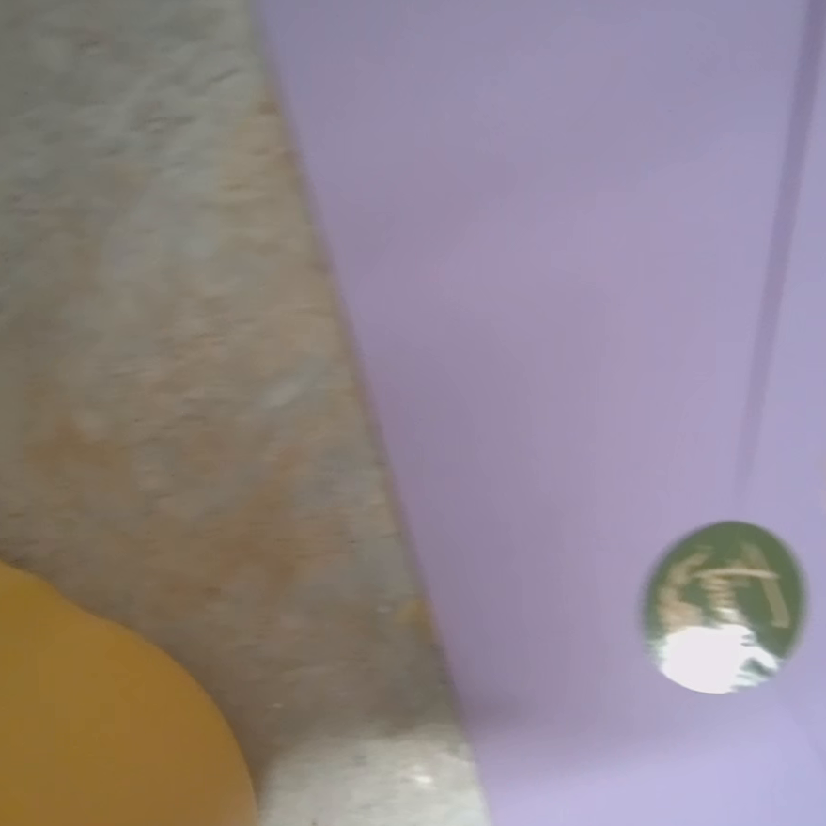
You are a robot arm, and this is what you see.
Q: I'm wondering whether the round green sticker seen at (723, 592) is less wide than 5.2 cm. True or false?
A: True.
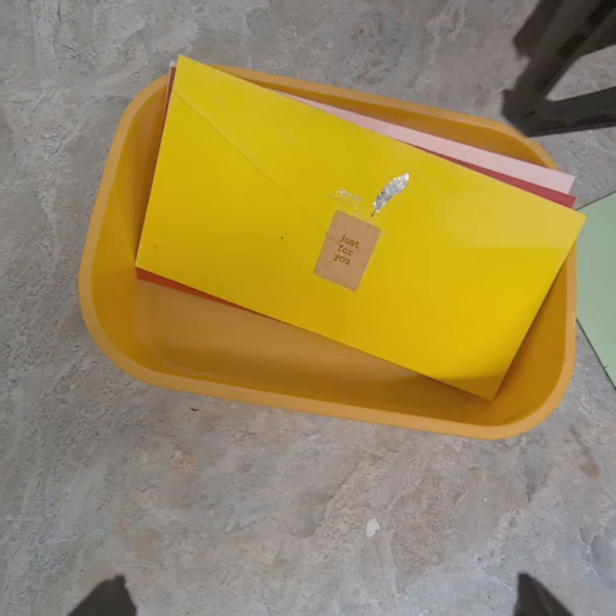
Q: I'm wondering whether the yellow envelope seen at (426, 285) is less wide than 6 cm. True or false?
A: False.
